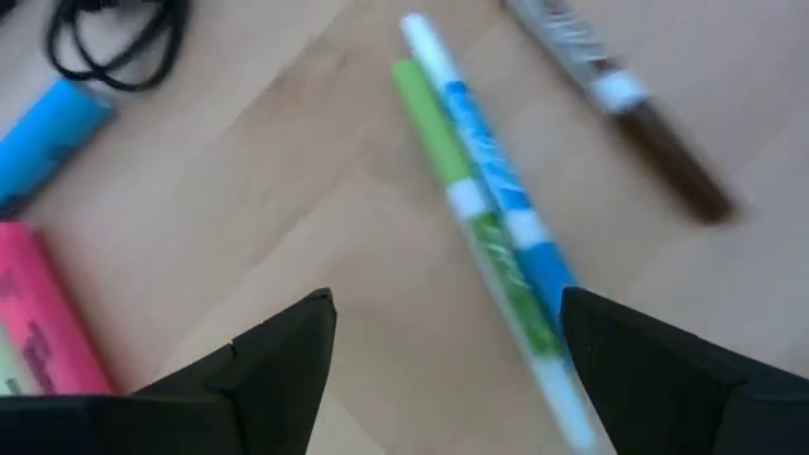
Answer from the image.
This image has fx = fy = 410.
Prompt: Should an alarm that triggers when the chunky blue marker near (51,133) is left of the gripper in the camera view stay silent?
Response: no

Prompt: Would a line sliding down from the top of the photo reach the brown-tipped marker near (633,103) before the thin green marker near (474,216)?
Response: yes

Prompt: With x counting up from the image's left edge, would assigning the thin green marker near (474,216)'s x to the pink marker near (46,335) by mistake give an x that is too large or too small?
Response: too large

Prompt: Turn this picture upside down. Is the thin blue marker near (498,190) then on the right or left of the pink marker near (46,335)?
Response: left

Prompt: Of the chunky blue marker near (51,133) and the thin blue marker near (498,190), how many sit further right in the photo than the thin blue marker near (498,190): none or one?
Response: none

